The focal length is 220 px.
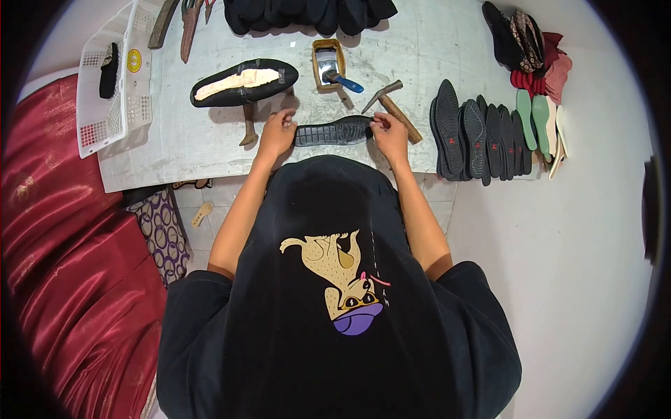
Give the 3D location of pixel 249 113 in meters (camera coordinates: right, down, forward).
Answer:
(-0.215, -0.262, 0.512)

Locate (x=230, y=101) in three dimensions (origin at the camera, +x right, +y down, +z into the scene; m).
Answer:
(-0.196, -0.216, 0.355)

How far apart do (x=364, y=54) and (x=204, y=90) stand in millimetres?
417

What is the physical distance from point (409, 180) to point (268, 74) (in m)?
0.351

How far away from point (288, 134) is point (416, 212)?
31.6 centimetres

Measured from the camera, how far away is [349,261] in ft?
0.810

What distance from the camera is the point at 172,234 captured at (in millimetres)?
1184

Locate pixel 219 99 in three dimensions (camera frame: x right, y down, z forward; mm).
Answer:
(-221, -223, 351)

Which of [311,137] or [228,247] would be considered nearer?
[228,247]

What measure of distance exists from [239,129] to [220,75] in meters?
0.223

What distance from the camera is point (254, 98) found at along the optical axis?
34.0 centimetres

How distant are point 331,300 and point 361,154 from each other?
0.465m

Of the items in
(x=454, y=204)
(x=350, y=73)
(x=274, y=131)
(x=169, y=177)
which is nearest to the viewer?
(x=274, y=131)

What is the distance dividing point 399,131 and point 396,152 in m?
0.052

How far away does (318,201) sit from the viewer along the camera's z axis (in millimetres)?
337

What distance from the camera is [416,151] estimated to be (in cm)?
59.0

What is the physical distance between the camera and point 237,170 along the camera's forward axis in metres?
0.583

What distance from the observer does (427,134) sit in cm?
57.0

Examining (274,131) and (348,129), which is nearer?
(274,131)

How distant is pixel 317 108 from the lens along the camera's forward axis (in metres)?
0.530

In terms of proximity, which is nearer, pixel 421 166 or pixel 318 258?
pixel 318 258

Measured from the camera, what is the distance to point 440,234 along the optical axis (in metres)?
0.388

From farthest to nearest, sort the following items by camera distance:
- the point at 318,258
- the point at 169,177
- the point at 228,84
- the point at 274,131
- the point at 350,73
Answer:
the point at 169,177 → the point at 350,73 → the point at 274,131 → the point at 228,84 → the point at 318,258
